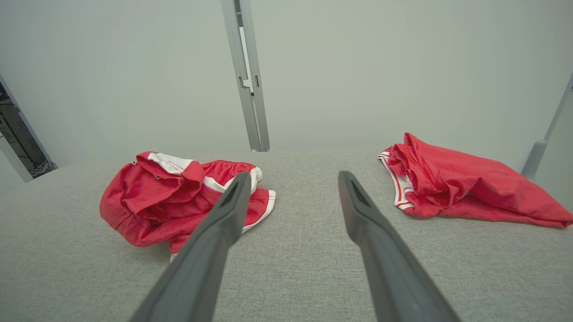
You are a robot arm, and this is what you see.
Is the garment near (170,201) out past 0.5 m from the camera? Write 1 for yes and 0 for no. 0
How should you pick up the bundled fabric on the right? Pinch a raised fold and lift gently
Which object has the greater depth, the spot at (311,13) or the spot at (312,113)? spot at (312,113)
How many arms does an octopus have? An octopus has eight arms.
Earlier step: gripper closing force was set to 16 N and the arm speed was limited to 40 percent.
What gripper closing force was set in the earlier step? The gripper closing force was set to 16 N.
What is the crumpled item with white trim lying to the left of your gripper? A red piece of clothing
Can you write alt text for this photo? Two crumpled red fabric items lie on a grey surface on either side of a robot gripper's fingers.
